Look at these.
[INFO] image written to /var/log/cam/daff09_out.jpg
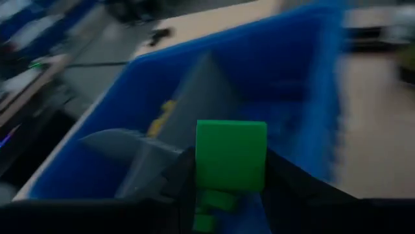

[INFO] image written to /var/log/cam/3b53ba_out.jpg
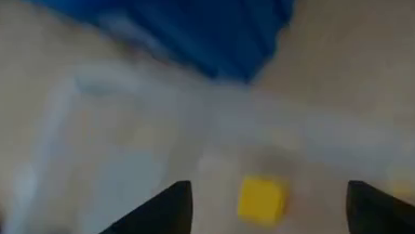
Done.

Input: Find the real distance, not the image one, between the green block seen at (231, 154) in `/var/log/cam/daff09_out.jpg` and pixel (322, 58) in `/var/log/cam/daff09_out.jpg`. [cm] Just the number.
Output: 20.2
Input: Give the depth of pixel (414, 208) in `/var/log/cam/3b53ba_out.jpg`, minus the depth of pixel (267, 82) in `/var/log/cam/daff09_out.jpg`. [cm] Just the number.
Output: -36.1
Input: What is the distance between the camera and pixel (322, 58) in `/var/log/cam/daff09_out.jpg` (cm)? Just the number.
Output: 23.2
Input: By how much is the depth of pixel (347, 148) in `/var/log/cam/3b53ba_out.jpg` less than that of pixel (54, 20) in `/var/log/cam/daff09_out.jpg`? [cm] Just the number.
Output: 383.3
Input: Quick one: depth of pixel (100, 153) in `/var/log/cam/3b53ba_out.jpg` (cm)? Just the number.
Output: 35.2
